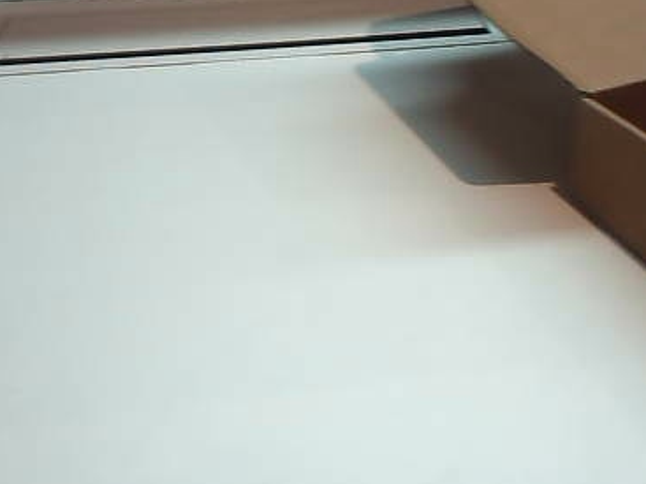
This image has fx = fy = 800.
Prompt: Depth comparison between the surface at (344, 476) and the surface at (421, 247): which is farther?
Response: the surface at (421, 247)

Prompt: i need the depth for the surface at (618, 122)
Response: 36.4 centimetres

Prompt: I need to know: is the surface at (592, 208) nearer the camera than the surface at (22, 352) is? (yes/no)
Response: no

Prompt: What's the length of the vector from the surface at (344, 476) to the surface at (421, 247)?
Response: 14.0 centimetres

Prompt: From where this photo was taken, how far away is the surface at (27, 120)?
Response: 52.4 centimetres

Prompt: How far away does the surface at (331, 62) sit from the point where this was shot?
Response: 57.9 centimetres

